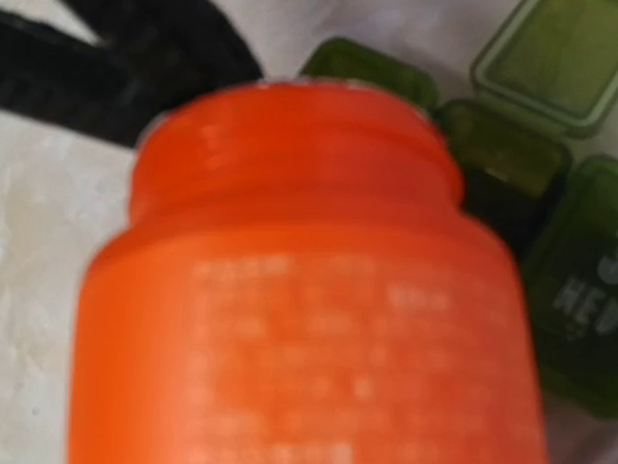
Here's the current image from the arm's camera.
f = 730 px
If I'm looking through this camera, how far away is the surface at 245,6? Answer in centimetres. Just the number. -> 19.4
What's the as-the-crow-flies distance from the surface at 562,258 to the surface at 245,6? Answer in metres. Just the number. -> 0.116
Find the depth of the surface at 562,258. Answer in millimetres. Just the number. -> 118
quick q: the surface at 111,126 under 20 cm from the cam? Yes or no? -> yes
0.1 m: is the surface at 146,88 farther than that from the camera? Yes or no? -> no
